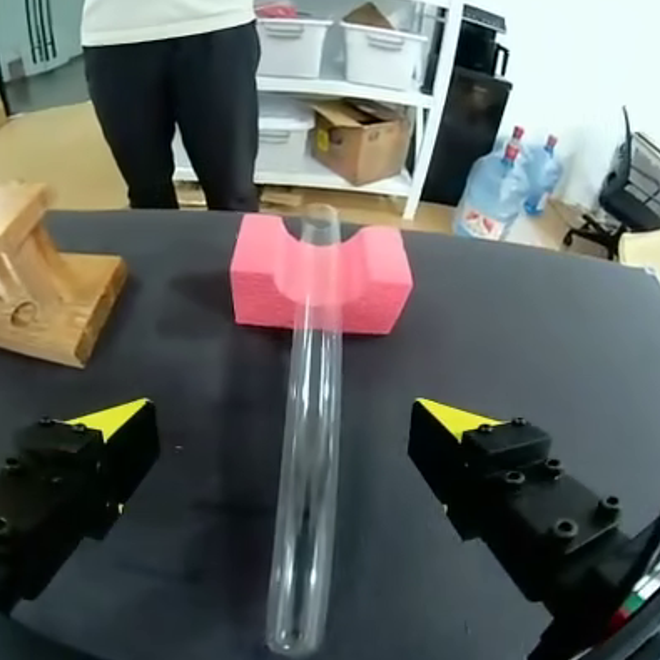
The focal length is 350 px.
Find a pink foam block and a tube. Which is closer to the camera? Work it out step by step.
Pink foam block: at (371, 293), depth ≈ 15.6 cm
Tube: at (301, 577), depth ≈ 7.9 cm
Comparison: 7.9 < 15.6
Closer to the camera: tube
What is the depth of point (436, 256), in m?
0.225
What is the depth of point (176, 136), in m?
1.324
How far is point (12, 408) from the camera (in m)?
0.127
